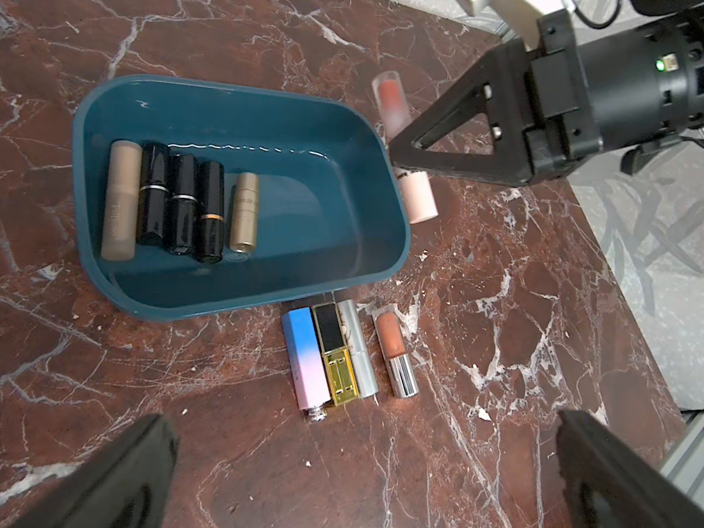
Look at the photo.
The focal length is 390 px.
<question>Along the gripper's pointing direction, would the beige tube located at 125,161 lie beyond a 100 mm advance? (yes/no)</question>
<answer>Yes.</answer>
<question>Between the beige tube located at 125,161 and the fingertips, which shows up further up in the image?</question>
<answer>The beige tube located at 125,161.</answer>
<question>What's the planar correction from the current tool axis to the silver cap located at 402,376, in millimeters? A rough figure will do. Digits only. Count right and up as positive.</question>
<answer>[35, -191]</answer>
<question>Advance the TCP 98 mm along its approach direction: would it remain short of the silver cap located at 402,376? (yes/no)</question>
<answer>Yes.</answer>
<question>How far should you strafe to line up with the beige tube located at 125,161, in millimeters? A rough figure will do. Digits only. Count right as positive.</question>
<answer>-176</answer>
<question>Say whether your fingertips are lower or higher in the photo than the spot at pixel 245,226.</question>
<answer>Lower.</answer>
